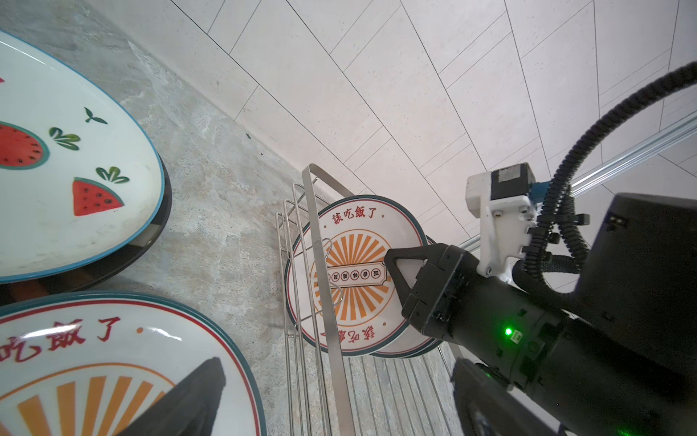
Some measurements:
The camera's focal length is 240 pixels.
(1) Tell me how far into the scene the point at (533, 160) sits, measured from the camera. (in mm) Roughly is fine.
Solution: 656 millimetres
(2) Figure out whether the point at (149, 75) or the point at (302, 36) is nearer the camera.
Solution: The point at (149, 75)
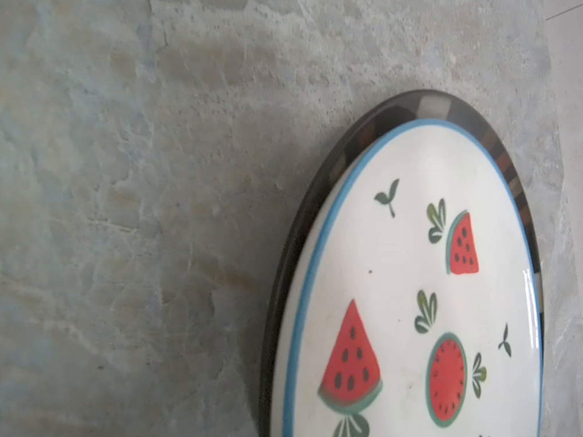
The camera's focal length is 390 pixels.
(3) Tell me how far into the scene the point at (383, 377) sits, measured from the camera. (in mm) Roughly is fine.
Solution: 139 millimetres
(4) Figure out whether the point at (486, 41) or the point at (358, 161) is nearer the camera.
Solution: The point at (358, 161)
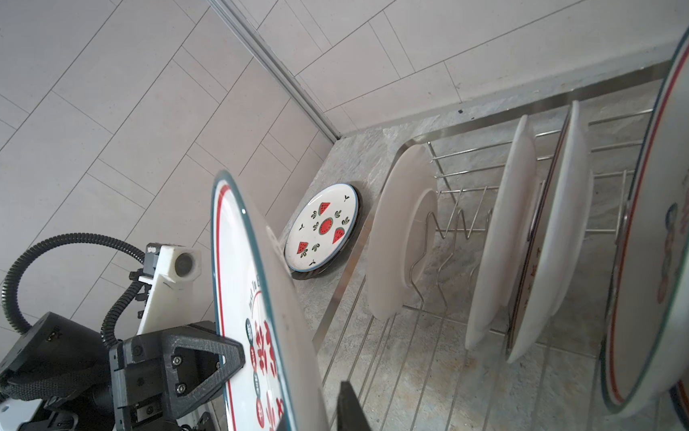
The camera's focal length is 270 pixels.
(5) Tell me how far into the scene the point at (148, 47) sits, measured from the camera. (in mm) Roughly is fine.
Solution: 603 millimetres
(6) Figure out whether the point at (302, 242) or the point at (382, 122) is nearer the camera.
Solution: The point at (302, 242)
